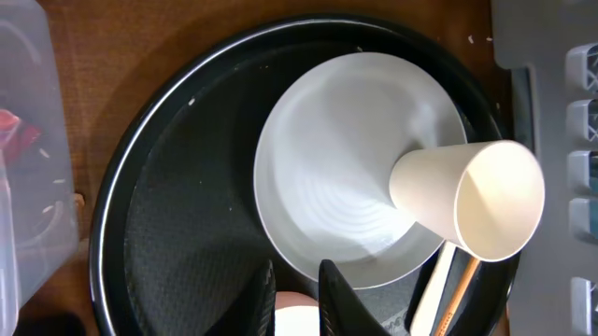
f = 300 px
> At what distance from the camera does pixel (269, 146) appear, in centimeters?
22.5 centimeters from the camera.
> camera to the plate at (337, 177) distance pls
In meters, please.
Somewhere near 0.249 meters.
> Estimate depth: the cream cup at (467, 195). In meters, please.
0.240 meters.
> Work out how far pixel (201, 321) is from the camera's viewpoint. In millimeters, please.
Roughly 232 millimeters.
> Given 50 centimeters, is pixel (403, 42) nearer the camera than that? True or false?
true
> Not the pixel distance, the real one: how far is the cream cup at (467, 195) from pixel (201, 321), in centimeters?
~23.1 centimeters
